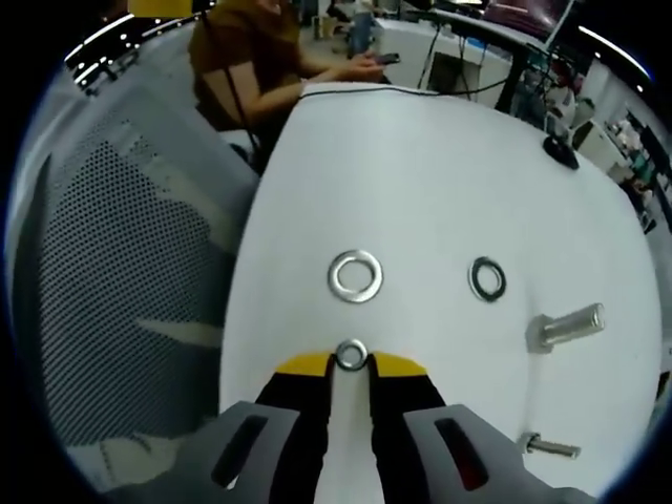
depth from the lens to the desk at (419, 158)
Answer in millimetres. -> Looks like 198 mm.
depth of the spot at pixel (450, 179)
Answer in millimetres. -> Looks like 186 mm.
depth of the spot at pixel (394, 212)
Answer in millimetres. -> Looks like 168 mm.
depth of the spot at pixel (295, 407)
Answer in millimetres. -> Looks like 60 mm.
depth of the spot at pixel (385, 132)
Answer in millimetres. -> Looks like 217 mm.
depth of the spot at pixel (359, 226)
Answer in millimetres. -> Looks like 163 mm.
